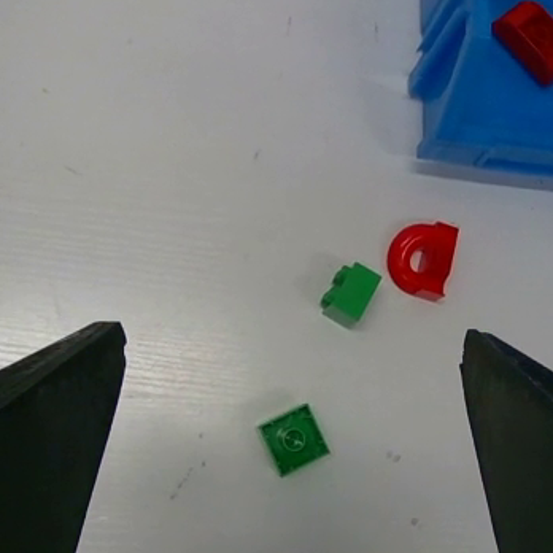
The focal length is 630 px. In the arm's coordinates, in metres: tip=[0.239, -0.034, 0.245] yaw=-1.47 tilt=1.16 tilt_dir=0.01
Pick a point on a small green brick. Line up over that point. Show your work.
Small green brick: pixel (291, 436)
Going straight down, the gripper lands at: (227, 401)
Offset right in the image ≈ 0.037 m
Offset up in the image ≈ -0.020 m
Image right, in the arm's axes = (cos(yaw), sin(yaw)) = (cos(-1.47), sin(-1.47)) = (0.101, -0.995)
Image up, in the arm's axes = (-sin(yaw), cos(yaw)) = (0.995, 0.101)
Move = offset right * image right + offset up * image up = 0.037 * (0.101, -0.995) + (-0.020) * (0.995, 0.101) = (-0.016, -0.039) m
Target = tip + move = (0.239, -0.034) + (-0.016, -0.039) = (0.223, -0.073) m
Length of the move = sqrt((-0.016)^2 + (-0.039)^2) = 0.042 m
Lined up before moving (within 0.02 m)? 0.042 >= 0.02, so no
